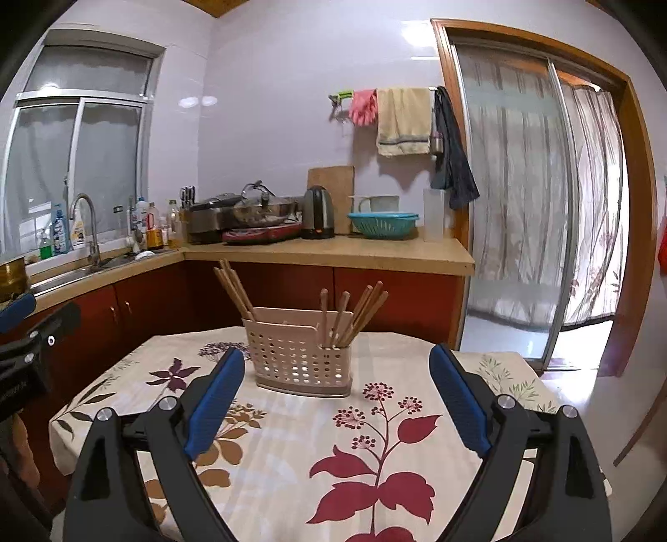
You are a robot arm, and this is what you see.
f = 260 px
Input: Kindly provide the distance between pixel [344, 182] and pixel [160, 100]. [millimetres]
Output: 1463 millimetres
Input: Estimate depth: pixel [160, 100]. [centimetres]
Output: 110.8 centimetres
